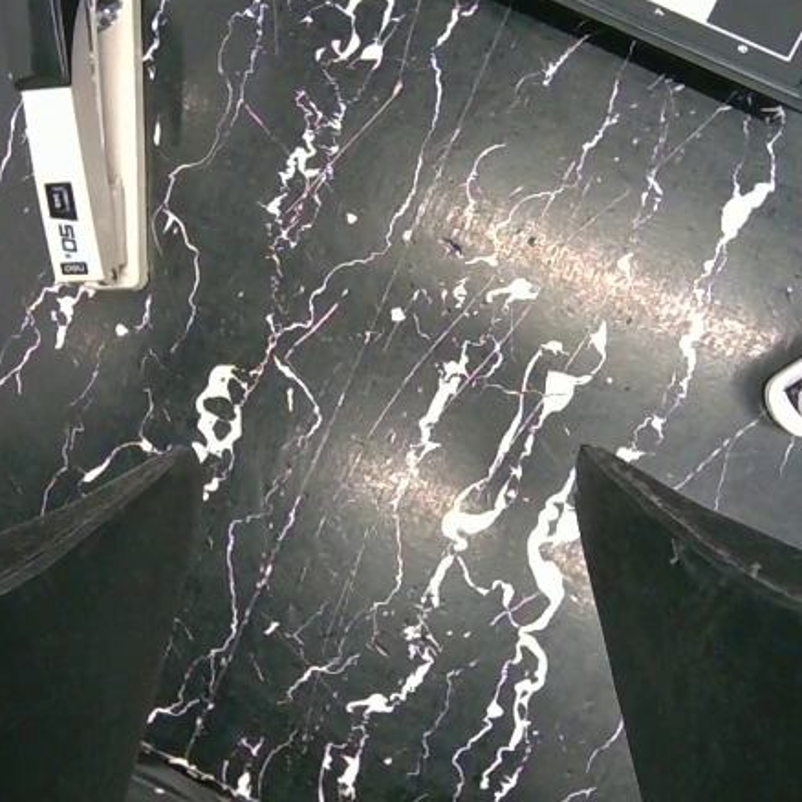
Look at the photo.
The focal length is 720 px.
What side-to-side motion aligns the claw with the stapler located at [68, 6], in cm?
left 13.0 cm
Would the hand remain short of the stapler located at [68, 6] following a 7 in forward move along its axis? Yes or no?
yes
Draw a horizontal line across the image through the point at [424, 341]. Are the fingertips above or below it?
below
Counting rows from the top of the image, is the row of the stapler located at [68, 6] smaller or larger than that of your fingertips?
smaller
